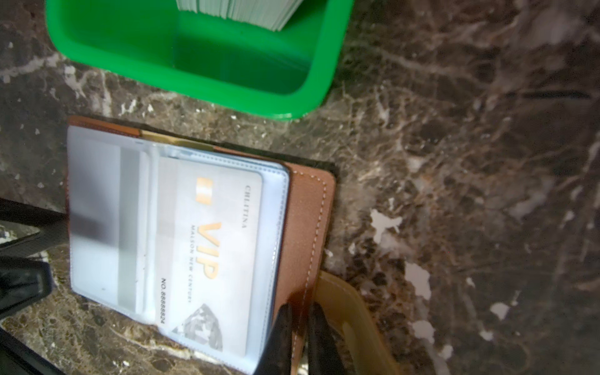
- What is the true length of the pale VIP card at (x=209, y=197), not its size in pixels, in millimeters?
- 85 millimeters.
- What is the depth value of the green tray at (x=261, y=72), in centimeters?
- 9.1 centimeters.
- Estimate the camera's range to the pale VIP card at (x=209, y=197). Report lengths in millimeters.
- 96 millimeters.
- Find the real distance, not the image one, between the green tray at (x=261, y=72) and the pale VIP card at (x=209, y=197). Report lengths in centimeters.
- 5.6 centimeters.
